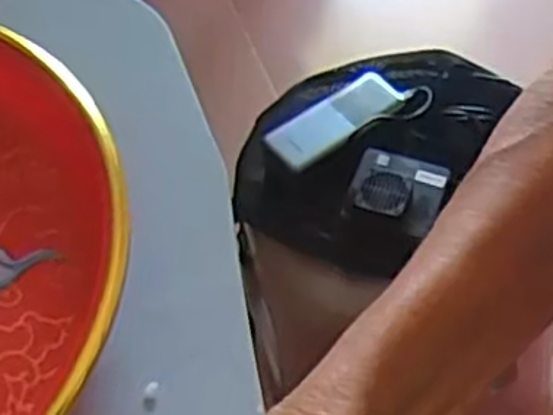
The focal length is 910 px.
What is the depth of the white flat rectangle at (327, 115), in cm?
80.6
